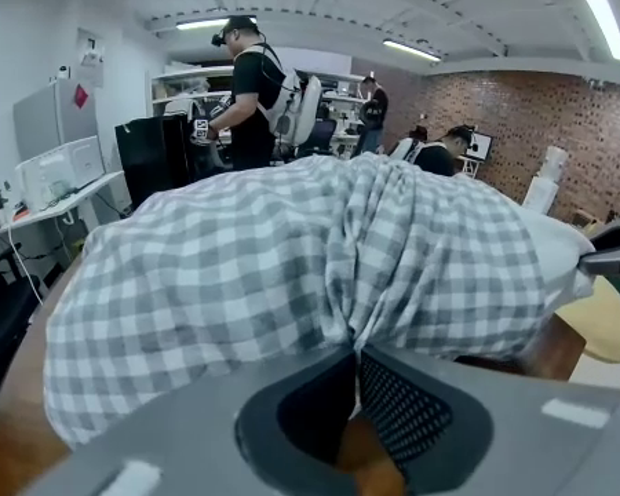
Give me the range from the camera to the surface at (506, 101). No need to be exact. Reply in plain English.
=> The surface at (506, 101) lies at roughly 1.9 metres from the camera.
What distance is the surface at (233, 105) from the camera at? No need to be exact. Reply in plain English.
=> The camera sees the surface at (233, 105) at a depth of 1.0 metres.
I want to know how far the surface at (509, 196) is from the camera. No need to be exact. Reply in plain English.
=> The camera depth at the surface at (509, 196) is 2.2 metres.
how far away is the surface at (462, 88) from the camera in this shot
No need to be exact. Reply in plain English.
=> The distance between the camera and the surface at (462, 88) comes out to 2.7 metres.
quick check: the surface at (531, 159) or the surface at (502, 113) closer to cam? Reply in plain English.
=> Comparing the surface at (531, 159) and the surface at (502, 113), the smaller distance from the camera belongs to the surface at (531, 159).
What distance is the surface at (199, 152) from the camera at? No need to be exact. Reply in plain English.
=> In camera coordinates, the surface at (199, 152) has a depth of 1.9 metres.
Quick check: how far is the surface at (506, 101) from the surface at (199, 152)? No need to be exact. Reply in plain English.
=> In the real scene, the surface at (506, 101) and the surface at (199, 152) are separated by 4.3 metres, point to point.
